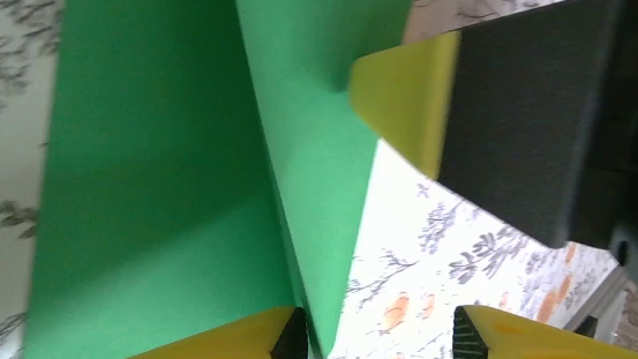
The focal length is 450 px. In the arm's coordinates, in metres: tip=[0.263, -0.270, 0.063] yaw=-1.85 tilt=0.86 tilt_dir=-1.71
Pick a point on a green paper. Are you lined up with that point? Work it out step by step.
Green paper: pixel (162, 248)
Going straight down, the gripper lands at: (245, 245)
Offset right in the picture ≈ -0.021 m
Offset up in the picture ≈ 0.008 m
Picture right, in the arm's axes = (cos(yaw), sin(yaw)) = (cos(-1.85), sin(-1.85)) = (-0.276, -0.961)
Picture up, in the arm's axes = (-sin(yaw), cos(yaw)) = (0.961, -0.276)
Move = offset right × picture right + offset up × picture up = -0.021 × (-0.276, -0.961) + 0.008 × (0.961, -0.276) = (0.013, 0.018) m
New position = tip + move = (0.263, -0.270) + (0.013, 0.018) = (0.276, -0.252) m
Length of the move = √(0.013² + 0.018²) = 0.022 m
Lined up (within 0.02 m)? 0.022 ≥ 0.02, so no
